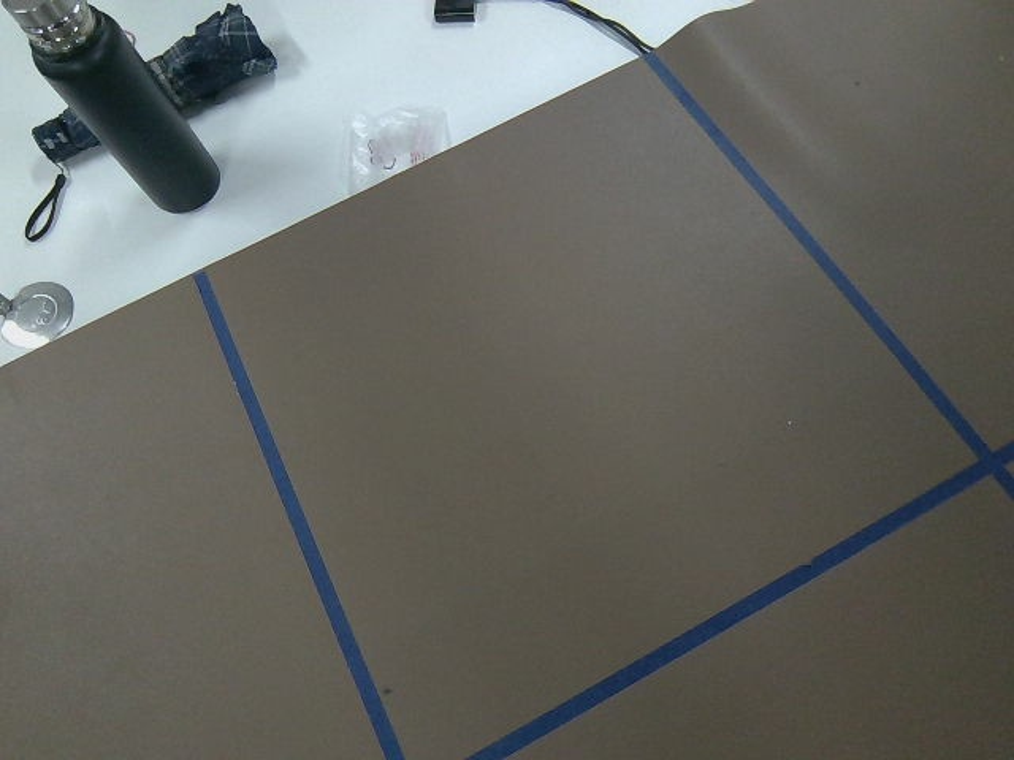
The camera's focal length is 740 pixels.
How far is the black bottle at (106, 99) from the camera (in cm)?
62.0
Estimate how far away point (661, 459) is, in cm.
47.9
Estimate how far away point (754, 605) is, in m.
0.440
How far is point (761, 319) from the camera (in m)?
0.510
